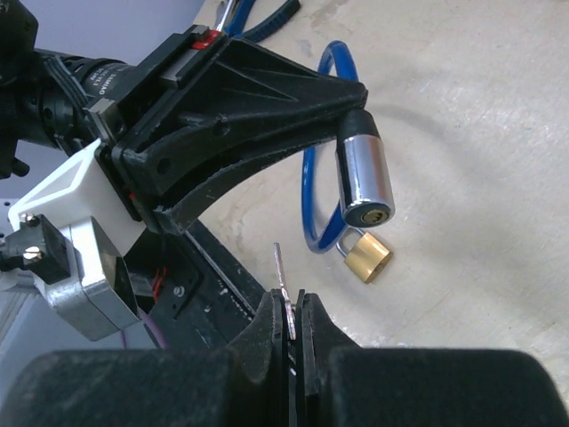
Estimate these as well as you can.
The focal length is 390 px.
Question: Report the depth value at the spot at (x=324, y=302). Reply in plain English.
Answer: 14.7 inches.

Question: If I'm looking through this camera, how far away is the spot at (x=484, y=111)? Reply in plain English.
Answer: 12.7 inches.

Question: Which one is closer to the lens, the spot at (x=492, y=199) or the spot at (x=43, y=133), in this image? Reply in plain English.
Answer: The closer one is the spot at (x=43, y=133).

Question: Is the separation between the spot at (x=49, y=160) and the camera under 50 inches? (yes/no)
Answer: yes

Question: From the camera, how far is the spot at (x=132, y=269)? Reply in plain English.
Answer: It's 19.8 inches away.

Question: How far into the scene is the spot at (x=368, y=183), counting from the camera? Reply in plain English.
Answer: I'd estimate 6.8 inches.

